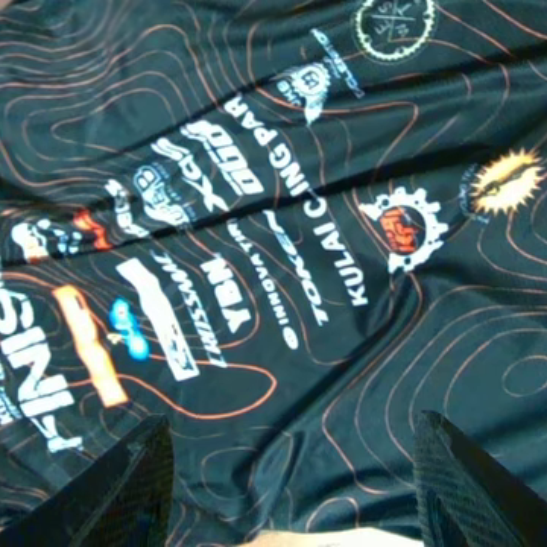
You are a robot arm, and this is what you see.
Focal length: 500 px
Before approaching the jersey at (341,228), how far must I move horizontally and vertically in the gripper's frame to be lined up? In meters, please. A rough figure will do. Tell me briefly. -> Move the gripper 0.03 m right and 0.03 m down.
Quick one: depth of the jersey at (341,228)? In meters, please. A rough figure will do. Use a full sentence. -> From where the picture was taken, the jersey at (341,228) is about 0.29 m away.
